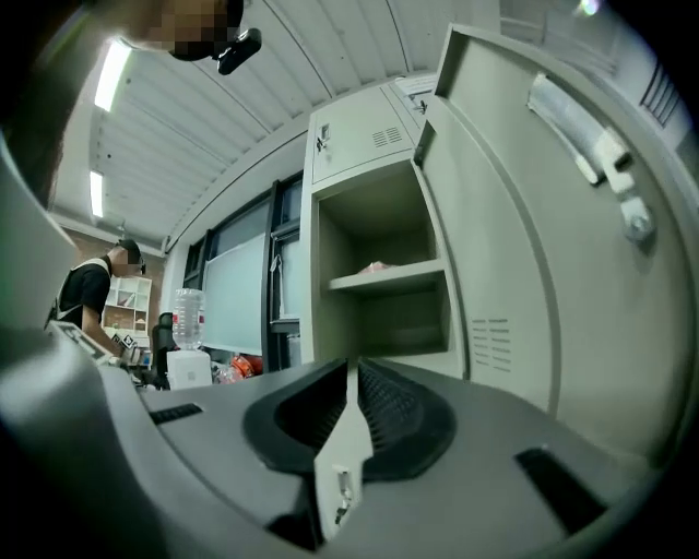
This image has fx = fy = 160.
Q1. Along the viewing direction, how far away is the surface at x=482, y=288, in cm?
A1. 16.8 centimetres

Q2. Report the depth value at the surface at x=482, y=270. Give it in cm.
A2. 16.5 centimetres

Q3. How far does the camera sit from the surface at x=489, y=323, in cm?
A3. 15.4 centimetres

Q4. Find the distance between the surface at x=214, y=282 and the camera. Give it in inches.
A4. 75.6 inches

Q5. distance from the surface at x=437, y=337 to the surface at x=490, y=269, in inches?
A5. 19.7 inches

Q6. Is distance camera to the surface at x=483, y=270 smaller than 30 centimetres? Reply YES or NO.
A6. YES

